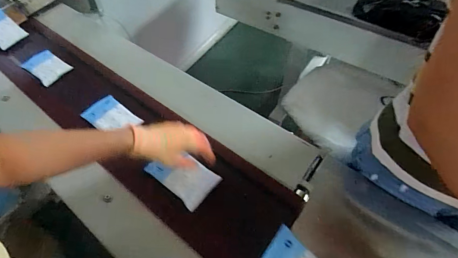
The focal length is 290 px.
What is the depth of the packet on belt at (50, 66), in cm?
82.6
